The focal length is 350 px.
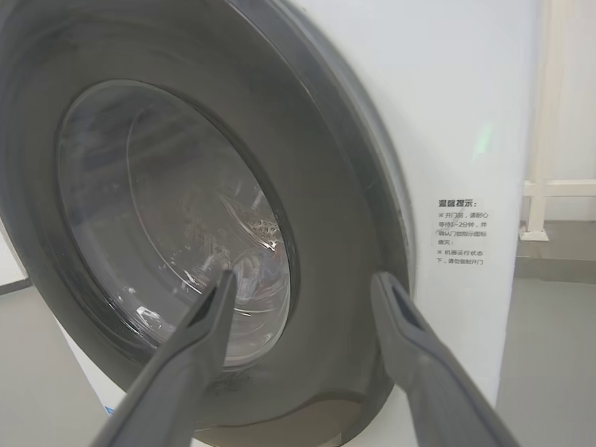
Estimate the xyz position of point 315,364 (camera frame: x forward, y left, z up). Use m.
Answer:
(0.253, -0.013, -0.104)

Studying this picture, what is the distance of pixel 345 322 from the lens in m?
0.224

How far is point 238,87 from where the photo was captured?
0.633ft

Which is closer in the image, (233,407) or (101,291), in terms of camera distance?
(233,407)

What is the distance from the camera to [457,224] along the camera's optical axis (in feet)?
0.710

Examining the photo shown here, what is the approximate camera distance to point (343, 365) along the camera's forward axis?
9.33 inches

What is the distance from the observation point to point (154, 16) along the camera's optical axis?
0.635 feet

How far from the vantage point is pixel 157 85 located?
234 millimetres

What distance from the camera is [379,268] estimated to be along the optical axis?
195mm

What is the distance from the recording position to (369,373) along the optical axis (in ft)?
0.750

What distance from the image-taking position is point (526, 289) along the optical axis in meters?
0.901

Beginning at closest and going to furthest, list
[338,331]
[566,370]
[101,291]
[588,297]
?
[338,331] < [101,291] < [566,370] < [588,297]

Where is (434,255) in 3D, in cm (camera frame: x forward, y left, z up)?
(23.0, -9.1, -2.2)

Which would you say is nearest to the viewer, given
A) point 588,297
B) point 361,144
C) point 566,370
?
point 361,144

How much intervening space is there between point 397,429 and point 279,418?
11.0 centimetres

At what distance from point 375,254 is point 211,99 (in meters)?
0.137

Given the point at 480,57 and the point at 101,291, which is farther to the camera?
the point at 101,291

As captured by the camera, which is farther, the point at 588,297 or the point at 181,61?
the point at 588,297

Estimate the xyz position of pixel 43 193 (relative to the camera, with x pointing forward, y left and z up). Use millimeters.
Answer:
(353, 270, 32)

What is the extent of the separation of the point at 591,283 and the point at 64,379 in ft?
4.599

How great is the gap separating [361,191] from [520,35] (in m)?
0.108

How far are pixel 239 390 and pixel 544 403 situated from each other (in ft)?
1.880

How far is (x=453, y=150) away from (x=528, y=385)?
63.7 cm
